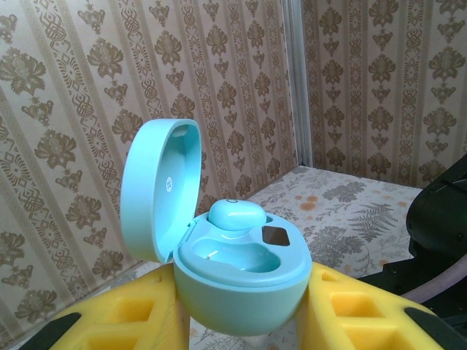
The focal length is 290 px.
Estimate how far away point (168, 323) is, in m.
0.065
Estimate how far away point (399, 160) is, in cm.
79.5
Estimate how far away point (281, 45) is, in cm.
86.4
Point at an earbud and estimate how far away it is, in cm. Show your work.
Position in the image: (229, 214)
Edges: (209, 213), (266, 218)
Apparent span = sqrt((266 - 209)^2 + (218 - 213)^2) = 57 px
Real span ≈ 2.0 cm
Distance = focal length * real span / apparent span = 290 * 2.0 / 57 = 10.2 cm
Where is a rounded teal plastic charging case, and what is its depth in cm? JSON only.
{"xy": [242, 259], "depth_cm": 8.4}
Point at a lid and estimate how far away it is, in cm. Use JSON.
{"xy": [163, 195], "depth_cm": 9.0}
